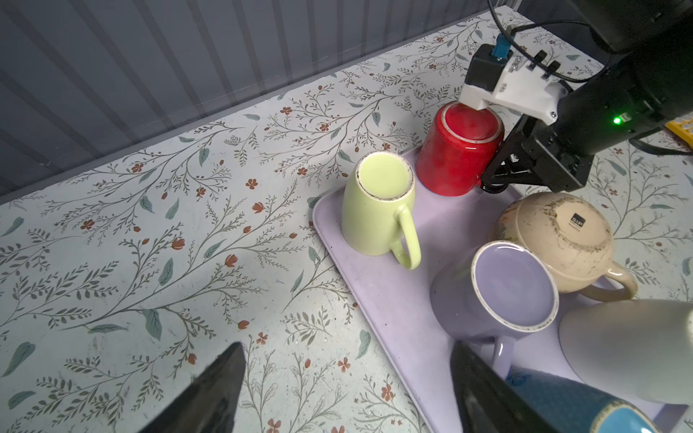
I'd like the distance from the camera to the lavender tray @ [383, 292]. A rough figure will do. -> 11in
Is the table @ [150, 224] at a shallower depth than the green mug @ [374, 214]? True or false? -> False
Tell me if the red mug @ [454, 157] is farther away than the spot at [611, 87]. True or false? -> True
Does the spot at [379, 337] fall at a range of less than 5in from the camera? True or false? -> False
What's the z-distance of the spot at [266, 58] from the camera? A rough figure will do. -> 17in
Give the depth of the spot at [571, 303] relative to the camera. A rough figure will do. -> 11in
